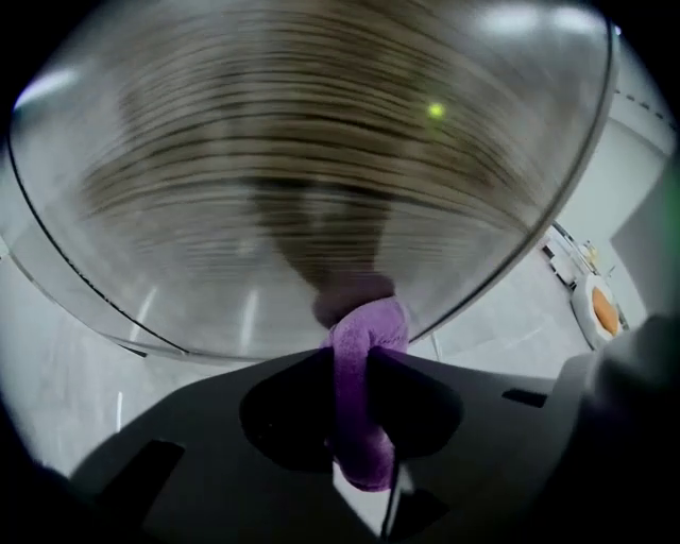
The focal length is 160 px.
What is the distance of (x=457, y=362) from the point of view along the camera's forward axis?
44.3cm

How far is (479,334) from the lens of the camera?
0.523 meters

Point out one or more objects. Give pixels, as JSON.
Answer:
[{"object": "steel cabinet door", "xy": [320, 159]}, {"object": "purple cloth", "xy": [366, 330]}]

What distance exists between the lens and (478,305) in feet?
2.040
